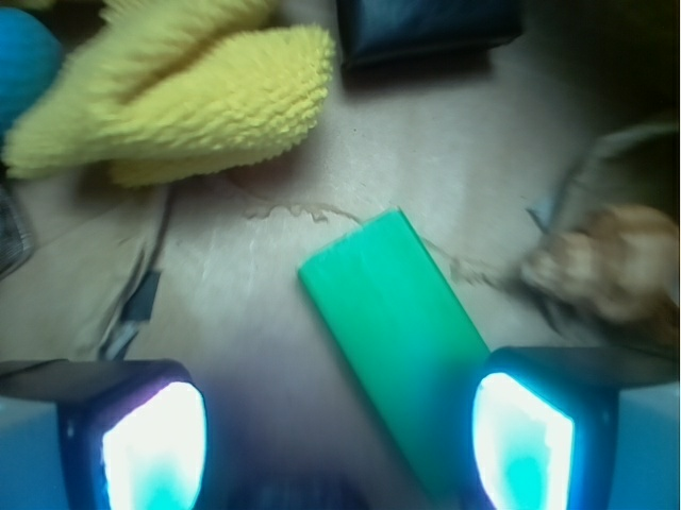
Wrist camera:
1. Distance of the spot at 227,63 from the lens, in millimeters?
Roughly 71 mm from the viewpoint.
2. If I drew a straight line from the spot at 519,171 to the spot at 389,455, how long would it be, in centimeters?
~9.1 cm
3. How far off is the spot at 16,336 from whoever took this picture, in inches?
Close to 3.4 in.
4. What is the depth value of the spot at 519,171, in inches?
About 4.2 in from the camera.
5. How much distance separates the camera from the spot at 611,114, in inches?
The spot at 611,114 sits about 4.4 in away.
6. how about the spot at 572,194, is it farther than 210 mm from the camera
no
